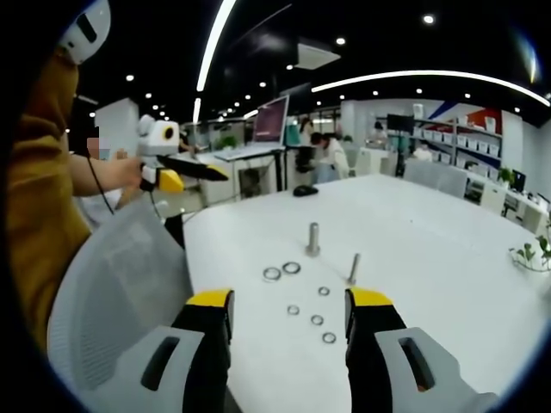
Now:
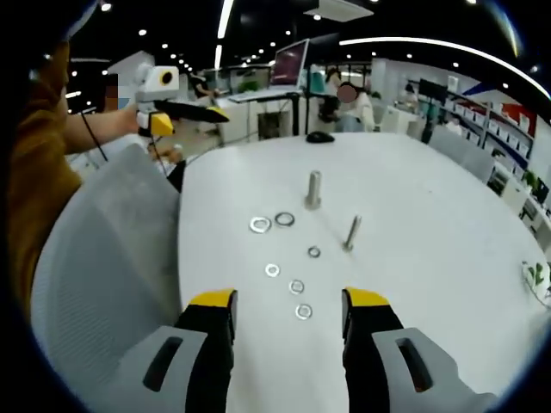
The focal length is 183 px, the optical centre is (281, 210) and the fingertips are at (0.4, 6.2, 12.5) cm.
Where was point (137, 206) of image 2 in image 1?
[145, 262]
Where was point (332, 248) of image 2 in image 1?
[339, 285]
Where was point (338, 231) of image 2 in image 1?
[341, 271]
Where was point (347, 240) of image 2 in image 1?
[350, 276]
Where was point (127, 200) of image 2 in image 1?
[135, 255]
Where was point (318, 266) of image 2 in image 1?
[330, 301]
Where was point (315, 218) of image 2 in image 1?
[318, 263]
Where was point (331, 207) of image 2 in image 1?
[330, 252]
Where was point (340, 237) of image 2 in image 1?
[344, 275]
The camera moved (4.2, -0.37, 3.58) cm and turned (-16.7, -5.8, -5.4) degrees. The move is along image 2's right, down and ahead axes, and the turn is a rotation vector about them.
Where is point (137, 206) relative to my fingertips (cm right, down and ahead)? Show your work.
Same point in image 1: (145, 262)
Lens distortion: too large to triangulate
Estimated depth ≈ 22.8 cm
Right of the camera ≈ -23.3 cm
Down from the camera ≈ -0.6 cm
From the fingertips = (right, down, depth) - fingertips = (-23.3, -0.6, 22.8) - (0.4, 6.2, 12.5) = (-23.7, -6.8, 10.3) cm
Is that point where the fingertips would close? no
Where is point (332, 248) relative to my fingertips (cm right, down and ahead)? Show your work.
Same point in image 1: (339, 285)
Lens distortion: too large to triangulate
Estimated depth ≈ 25.3 cm
Right of the camera ≈ 7.4 cm
Down from the camera ≈ 5.4 cm
From the fingertips = (right, down, depth) - fingertips = (7.4, 5.4, 25.3) - (0.4, 6.2, 12.5) = (7.0, -0.8, 12.8) cm
Is that point where the fingertips would close? no
